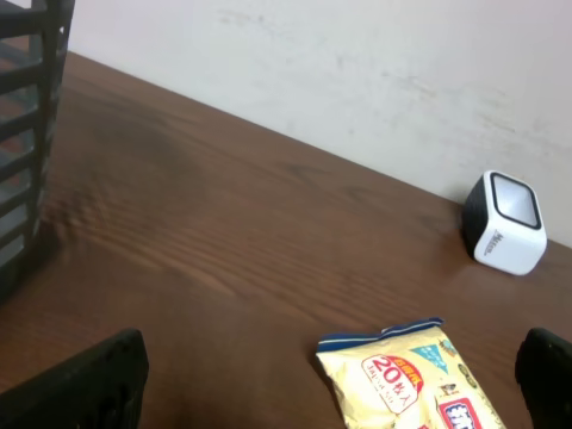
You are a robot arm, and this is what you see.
Report the horizontal and vertical correction that brings the gripper in line with the yellow snack bag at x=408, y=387. A rough figure will do. Right 5 centimetres and down 14 centimetres
How far ahead of your fingertips is the yellow snack bag, counting only the way the gripper faces? A rough figure will do. About 11 centimetres
